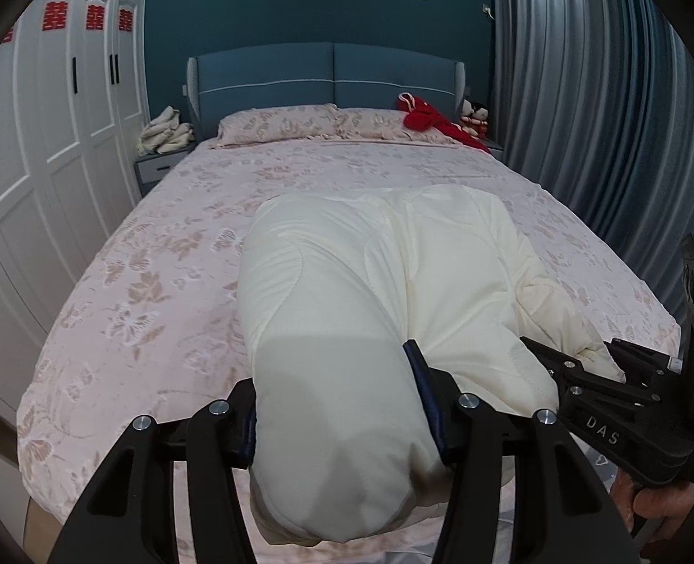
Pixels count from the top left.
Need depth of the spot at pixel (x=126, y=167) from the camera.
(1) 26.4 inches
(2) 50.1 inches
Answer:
(2)
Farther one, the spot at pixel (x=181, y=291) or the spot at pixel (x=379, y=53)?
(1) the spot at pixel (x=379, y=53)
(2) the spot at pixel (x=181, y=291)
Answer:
(1)
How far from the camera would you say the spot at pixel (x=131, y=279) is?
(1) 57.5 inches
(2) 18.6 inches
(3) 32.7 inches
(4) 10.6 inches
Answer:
(2)
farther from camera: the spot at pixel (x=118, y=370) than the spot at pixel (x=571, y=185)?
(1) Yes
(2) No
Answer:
(2)
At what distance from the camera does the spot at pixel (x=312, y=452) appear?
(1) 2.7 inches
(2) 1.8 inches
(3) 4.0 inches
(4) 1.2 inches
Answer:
(1)
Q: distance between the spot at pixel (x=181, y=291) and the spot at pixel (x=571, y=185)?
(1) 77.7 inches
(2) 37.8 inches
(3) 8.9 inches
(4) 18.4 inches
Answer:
(1)
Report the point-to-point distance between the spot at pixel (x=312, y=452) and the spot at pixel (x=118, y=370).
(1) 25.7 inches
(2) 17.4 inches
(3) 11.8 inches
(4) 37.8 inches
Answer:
(2)
